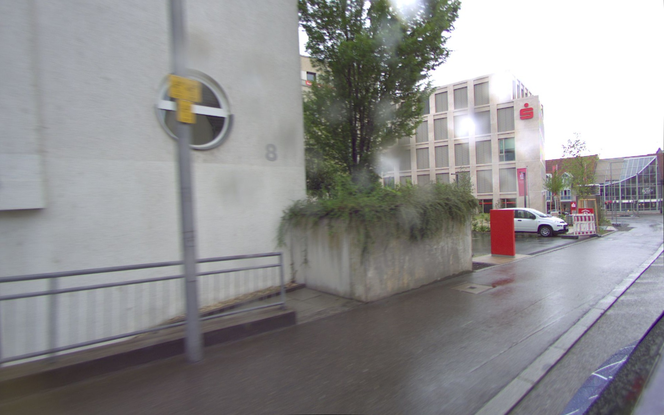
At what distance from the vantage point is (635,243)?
42.7ft

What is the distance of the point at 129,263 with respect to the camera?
4.80m

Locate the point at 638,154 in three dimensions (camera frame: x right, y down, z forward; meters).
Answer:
(71.67, -10.83, 79.01)

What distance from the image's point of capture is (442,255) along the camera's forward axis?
265 inches

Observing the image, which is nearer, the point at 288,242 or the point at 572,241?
the point at 288,242

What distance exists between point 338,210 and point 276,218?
1.47 metres

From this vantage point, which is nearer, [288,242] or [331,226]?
[331,226]

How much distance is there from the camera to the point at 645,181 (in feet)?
233

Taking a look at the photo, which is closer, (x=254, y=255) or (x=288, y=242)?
(x=254, y=255)

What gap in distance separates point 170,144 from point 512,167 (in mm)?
46626

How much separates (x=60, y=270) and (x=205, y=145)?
257 centimetres

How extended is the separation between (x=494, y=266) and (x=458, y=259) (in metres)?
1.71

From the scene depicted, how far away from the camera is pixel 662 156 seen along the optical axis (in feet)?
231

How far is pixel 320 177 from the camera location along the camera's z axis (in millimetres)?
10684

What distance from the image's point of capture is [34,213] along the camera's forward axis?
414 cm

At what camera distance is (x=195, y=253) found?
5.43m

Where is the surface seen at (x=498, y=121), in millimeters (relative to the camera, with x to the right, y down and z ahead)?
(21998, -10167, 44232)

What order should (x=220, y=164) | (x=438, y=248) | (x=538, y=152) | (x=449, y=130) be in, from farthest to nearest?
(x=449, y=130) > (x=538, y=152) > (x=438, y=248) > (x=220, y=164)

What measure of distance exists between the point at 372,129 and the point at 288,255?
3.18 meters

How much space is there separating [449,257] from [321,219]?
9.39ft

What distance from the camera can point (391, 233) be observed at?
217 inches

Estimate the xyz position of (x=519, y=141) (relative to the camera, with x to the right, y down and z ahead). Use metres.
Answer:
(24.08, -7.49, 42.96)

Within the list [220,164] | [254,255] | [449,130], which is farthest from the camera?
[449,130]
